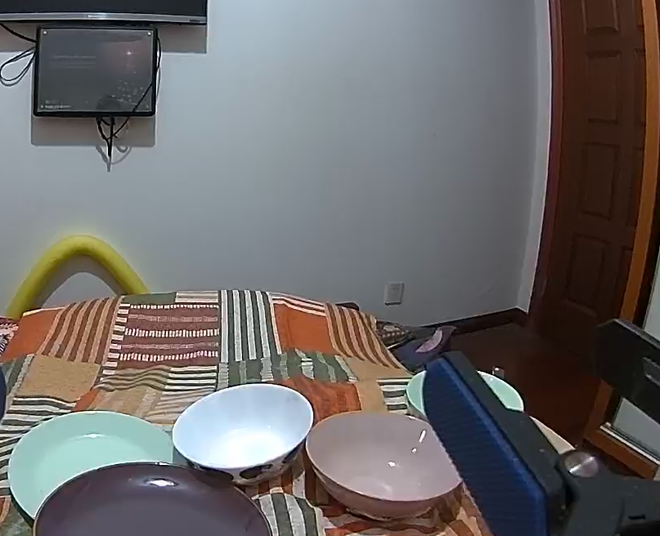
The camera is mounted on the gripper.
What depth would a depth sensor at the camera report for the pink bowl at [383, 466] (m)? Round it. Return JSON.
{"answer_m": 0.5}

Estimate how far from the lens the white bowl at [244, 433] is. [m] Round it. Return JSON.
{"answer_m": 0.5}

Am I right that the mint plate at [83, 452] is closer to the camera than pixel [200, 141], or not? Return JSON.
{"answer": true}

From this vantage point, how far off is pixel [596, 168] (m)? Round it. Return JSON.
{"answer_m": 2.0}

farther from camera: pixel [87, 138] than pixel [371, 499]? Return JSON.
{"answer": true}

